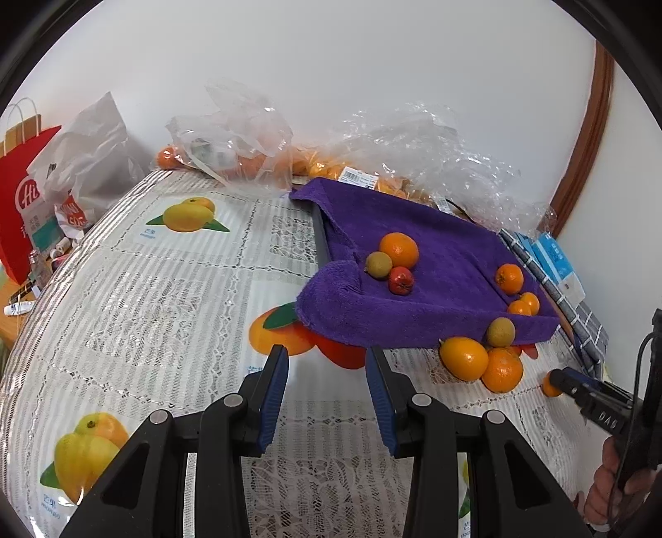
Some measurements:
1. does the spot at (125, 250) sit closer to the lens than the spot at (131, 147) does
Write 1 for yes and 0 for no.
1
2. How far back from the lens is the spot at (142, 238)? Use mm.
Approximately 189 mm
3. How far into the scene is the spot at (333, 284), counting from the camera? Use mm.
Approximately 159 mm
